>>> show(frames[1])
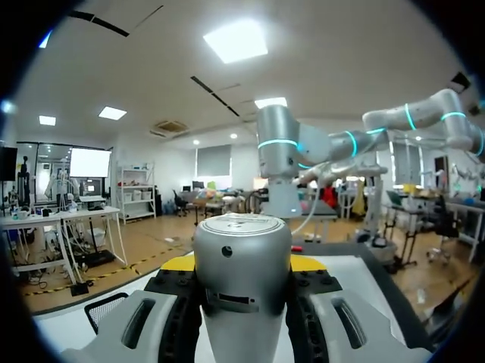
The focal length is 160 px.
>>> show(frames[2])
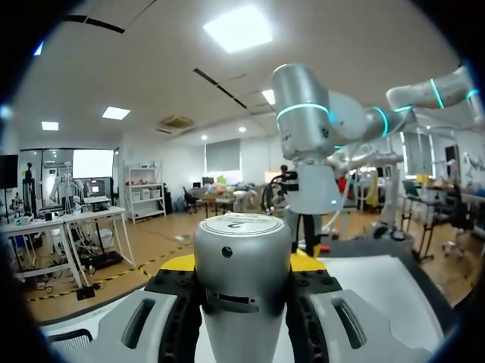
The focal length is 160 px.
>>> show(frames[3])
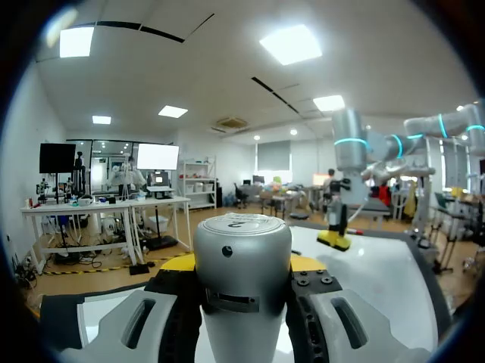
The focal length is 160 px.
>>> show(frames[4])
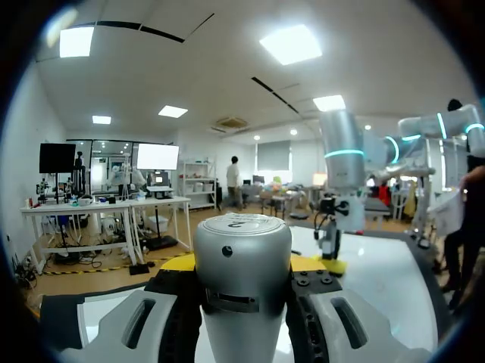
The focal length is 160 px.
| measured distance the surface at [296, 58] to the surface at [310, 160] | 12.9 ft. |
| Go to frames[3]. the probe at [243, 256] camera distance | 0.2 ft. |
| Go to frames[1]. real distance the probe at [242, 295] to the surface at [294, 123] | 1.3 ft. |
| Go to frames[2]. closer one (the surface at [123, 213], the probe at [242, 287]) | The probe at [242, 287]. |
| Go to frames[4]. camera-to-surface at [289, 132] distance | 15.2 ft. |
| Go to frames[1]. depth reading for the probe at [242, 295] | 0.2 ft. |
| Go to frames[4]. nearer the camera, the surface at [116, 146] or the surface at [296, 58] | The surface at [296, 58]. |
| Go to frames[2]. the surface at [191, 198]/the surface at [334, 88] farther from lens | The surface at [191, 198]. |
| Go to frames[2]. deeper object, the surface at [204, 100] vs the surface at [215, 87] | The surface at [204, 100]. |
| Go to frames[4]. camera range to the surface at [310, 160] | 16.5 ft. |
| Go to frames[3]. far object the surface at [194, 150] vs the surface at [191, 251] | The surface at [194, 150]. |
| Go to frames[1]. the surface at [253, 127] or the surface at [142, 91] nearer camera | The surface at [142, 91]. |
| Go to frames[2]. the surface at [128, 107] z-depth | 7.8 ft. |
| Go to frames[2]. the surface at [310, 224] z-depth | 0.9 ft. |
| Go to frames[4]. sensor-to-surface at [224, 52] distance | 5.0 ft. |
